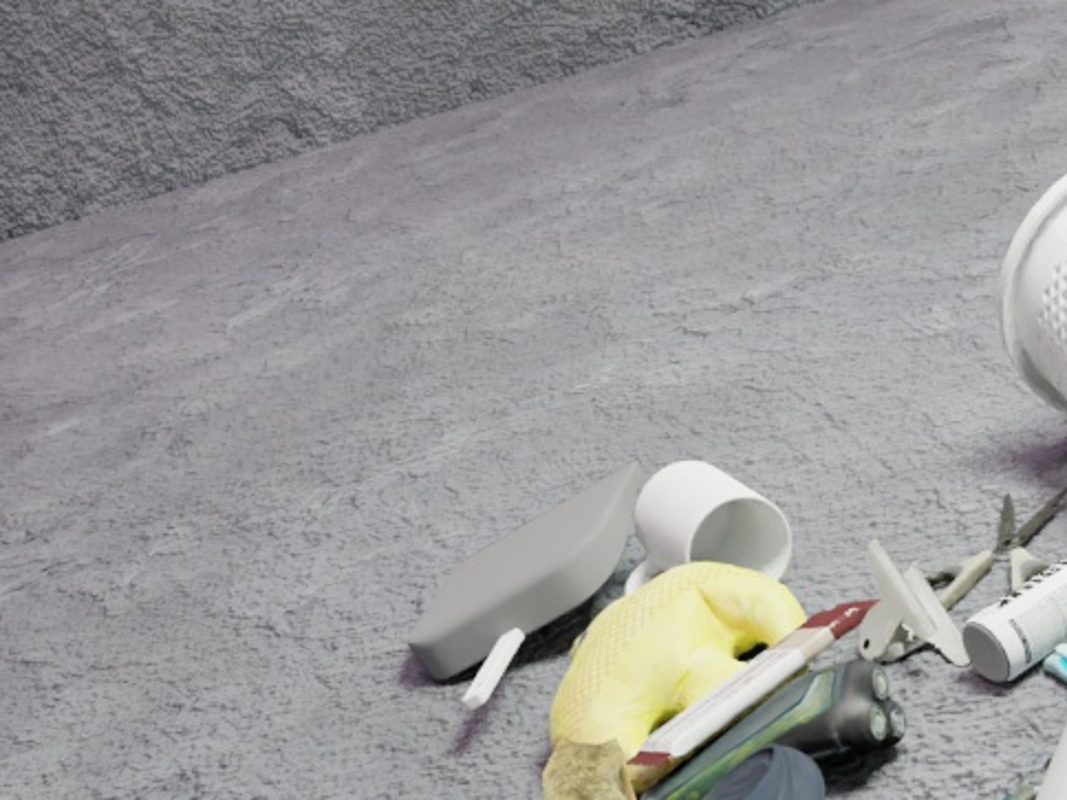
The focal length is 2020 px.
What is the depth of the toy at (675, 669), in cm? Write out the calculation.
Edges: (554, 754), (780, 580)
Real size ≈ 16.6 cm
Size in the image = √((780 - 554)² + (754 - 580)²) = 285 px
Depth = focal length × real size / size in the image = 2020 × 16.6 / 285 = 117.7 cm
